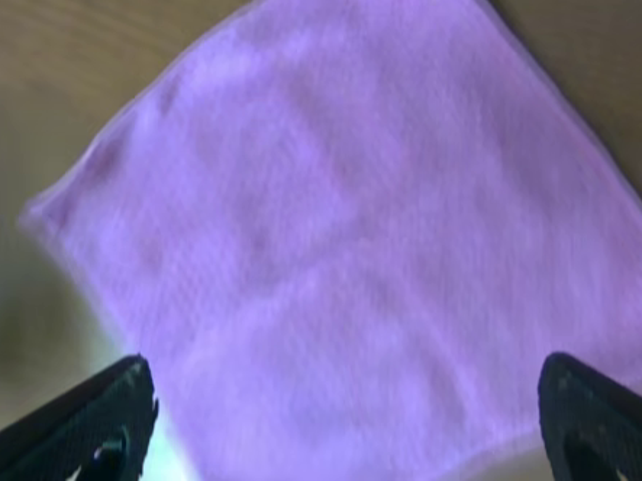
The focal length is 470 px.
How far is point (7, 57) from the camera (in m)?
0.33
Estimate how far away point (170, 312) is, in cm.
30.1
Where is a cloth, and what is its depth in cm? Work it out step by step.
Location: (348, 226)
Opposite edges: (162, 406), (576, 118)
Span in pixels = sqrt((576 - 162)**2 + (406 - 118)**2) = 504 px
True span ~ 30.6 cm
Distance = focal length * true span / span in pixels = 470 * 30.6 / 504 = 28.5 cm
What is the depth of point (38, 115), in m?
0.32
